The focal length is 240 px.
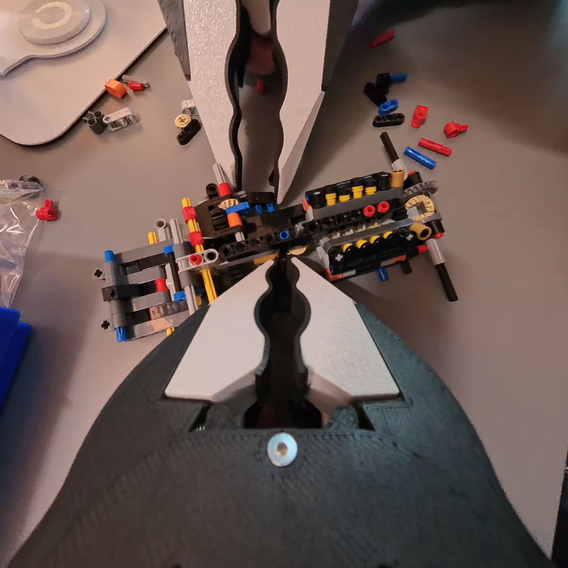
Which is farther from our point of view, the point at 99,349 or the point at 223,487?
the point at 99,349

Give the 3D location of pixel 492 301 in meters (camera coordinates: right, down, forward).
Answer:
(0.131, 0.011, 0.150)

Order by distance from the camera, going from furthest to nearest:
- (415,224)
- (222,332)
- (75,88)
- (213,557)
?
(75,88)
(415,224)
(222,332)
(213,557)

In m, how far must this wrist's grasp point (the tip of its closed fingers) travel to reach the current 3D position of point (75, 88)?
0.234

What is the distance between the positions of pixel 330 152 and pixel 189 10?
110mm

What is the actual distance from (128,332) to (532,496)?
0.236 m

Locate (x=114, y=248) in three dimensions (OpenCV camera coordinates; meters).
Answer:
(-0.118, -0.025, 0.166)

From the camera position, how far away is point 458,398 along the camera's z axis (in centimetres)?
13.6

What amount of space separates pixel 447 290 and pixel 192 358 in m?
0.151

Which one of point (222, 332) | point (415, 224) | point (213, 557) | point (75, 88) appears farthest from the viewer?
point (75, 88)

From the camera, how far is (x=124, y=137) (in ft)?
0.624

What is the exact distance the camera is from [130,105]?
199mm

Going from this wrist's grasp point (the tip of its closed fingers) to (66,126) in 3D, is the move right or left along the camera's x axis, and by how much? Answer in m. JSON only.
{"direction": "left", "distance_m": 0.173}

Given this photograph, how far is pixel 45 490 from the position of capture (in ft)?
0.427

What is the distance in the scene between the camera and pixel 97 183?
18.0 centimetres

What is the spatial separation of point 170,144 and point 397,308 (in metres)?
0.207

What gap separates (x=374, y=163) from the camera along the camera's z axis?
17.7 centimetres

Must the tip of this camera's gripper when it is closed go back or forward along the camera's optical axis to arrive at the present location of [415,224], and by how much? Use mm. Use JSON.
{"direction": "back", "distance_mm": 19}

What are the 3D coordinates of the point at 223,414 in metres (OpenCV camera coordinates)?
(-0.015, 0.032, 0.058)

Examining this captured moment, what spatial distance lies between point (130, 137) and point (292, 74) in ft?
0.470

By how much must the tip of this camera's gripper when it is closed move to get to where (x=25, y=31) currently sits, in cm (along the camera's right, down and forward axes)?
(-22.2, -20.2, 5.3)

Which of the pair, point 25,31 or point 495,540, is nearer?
point 495,540

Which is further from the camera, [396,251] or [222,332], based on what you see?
[396,251]

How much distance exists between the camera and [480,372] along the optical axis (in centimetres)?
14.0

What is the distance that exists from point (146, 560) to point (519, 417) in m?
0.183

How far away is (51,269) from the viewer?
6.41 inches

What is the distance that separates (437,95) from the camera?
0.191 m
